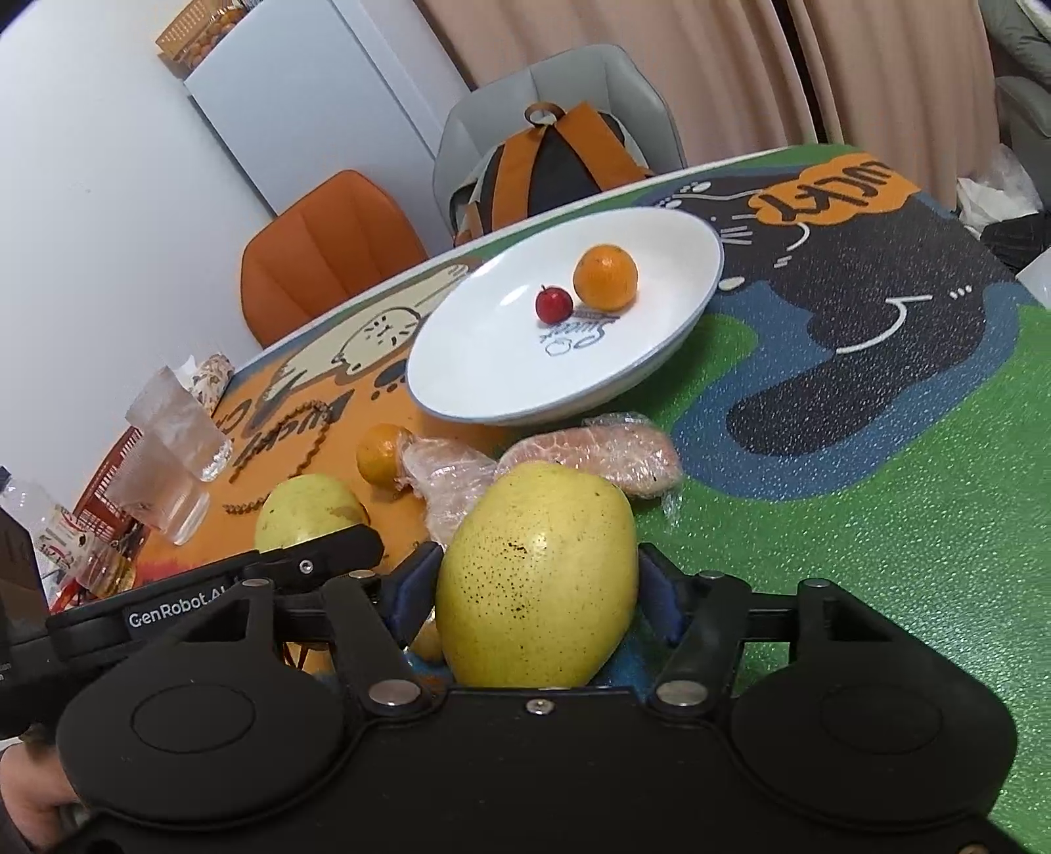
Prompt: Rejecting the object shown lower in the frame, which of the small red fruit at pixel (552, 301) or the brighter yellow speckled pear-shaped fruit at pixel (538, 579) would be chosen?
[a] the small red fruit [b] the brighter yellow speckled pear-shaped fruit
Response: [a]

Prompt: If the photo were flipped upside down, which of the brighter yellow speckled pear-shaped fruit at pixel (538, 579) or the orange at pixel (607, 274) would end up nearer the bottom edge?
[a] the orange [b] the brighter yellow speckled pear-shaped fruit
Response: [a]

